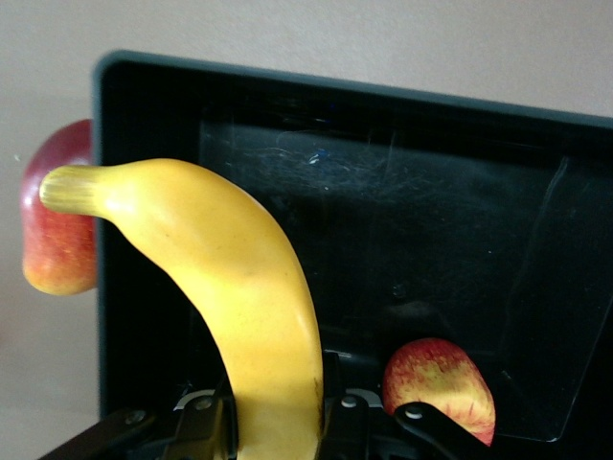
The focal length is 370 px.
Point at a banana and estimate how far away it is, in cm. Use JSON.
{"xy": [240, 287], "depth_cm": 11.4}
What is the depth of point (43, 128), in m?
0.252
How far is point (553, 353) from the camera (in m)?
0.274
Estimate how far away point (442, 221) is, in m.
0.253
